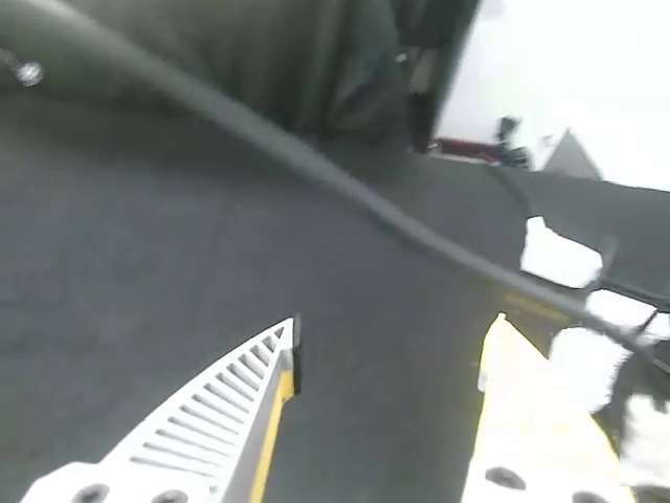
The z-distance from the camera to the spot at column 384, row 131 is nineteen inches.
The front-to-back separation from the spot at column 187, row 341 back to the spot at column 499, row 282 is three inches.
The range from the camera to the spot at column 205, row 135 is eighteen inches.
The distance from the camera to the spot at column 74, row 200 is fourteen inches.
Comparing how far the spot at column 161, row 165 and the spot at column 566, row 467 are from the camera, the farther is the spot at column 161, row 165.
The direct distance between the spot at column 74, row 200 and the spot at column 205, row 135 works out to five inches.
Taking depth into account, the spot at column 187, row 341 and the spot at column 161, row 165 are seven inches apart.
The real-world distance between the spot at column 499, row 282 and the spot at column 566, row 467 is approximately twelve inches.
